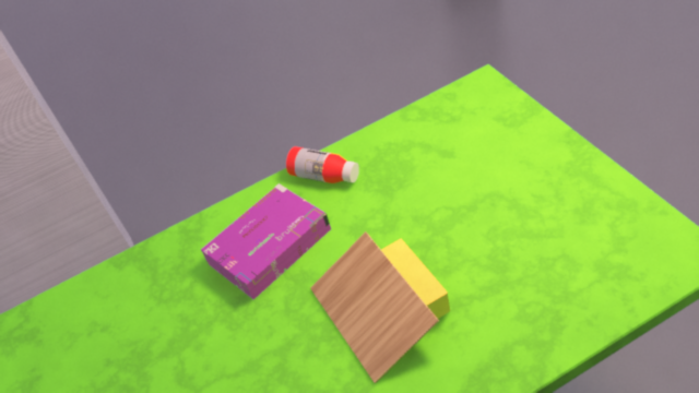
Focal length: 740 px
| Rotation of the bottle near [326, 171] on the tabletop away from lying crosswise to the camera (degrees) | 24 |
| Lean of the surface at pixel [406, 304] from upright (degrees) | 64 |
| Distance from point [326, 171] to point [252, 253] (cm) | 17.4 |
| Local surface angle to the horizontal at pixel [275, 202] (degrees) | 0 |
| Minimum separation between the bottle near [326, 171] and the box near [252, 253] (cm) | 3.8 |
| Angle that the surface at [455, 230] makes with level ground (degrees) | 0 |
